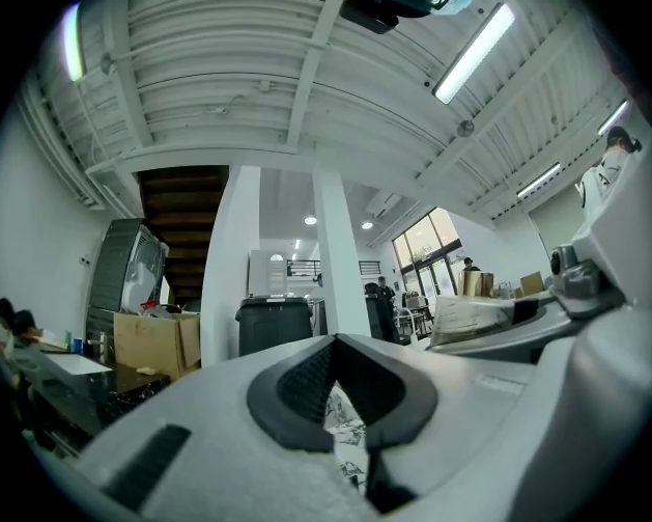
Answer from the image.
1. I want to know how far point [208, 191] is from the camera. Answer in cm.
161.3
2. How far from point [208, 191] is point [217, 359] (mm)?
1861
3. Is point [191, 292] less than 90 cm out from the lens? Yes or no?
No
